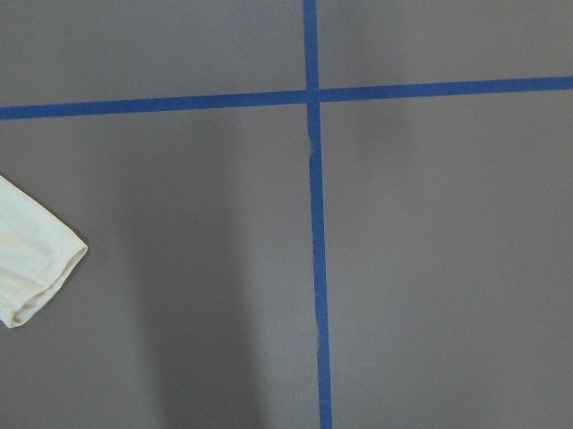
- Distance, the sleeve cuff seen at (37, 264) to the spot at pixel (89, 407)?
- 5.0in
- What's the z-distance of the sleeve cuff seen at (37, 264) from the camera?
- 13.1in
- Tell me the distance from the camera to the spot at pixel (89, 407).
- 13.5in
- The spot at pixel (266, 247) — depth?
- 13.0in
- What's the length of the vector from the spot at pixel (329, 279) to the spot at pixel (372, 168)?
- 3.7in
